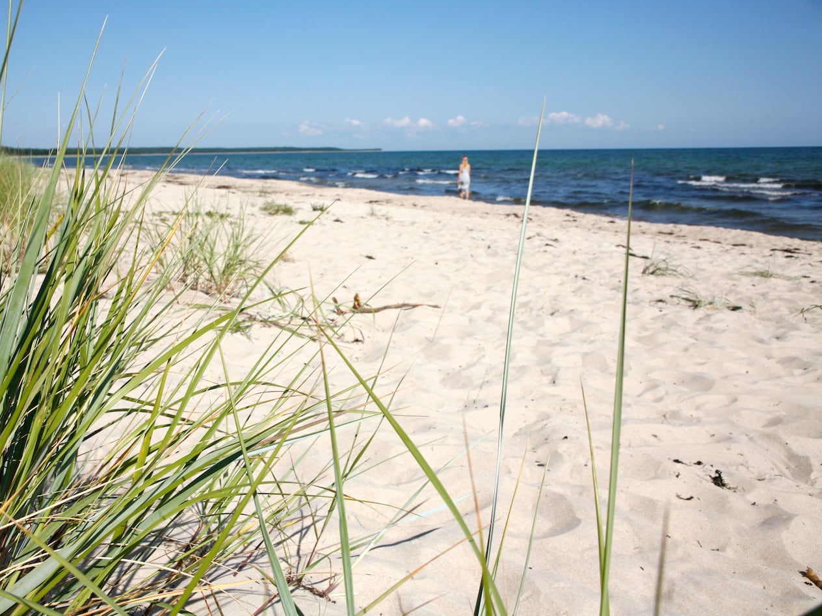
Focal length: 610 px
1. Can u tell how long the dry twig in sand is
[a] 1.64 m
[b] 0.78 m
[b] 0.78 m
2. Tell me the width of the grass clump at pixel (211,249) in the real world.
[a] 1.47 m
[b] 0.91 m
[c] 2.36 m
[b] 0.91 m
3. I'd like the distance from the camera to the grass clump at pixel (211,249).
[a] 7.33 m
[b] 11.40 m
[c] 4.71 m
[c] 4.71 m
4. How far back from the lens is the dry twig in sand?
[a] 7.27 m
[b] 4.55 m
[b] 4.55 m
